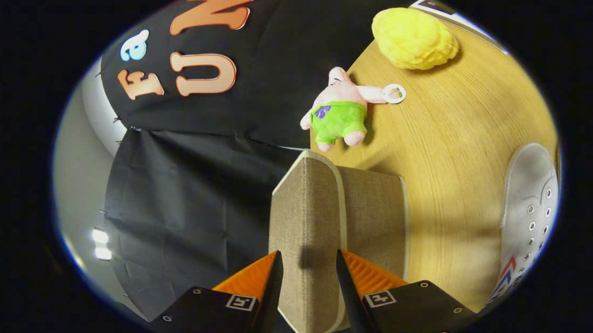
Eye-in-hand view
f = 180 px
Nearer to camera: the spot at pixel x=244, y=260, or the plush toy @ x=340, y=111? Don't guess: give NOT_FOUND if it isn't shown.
plush toy @ x=340, y=111
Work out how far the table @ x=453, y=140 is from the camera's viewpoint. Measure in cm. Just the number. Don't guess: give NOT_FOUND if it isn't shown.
17.1
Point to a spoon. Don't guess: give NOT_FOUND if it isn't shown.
NOT_FOUND
